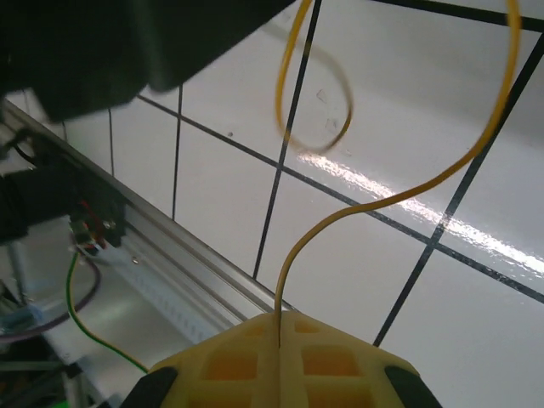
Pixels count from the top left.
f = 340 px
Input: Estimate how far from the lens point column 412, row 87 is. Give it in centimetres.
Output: That's 15.5cm.
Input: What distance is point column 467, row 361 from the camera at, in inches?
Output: About 7.1in.
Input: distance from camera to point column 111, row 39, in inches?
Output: Estimated at 2.4in.
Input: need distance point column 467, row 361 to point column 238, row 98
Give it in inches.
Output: Straight line: 8.1in.
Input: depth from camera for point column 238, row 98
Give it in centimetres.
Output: Close to 22.0cm.
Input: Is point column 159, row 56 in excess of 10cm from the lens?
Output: no
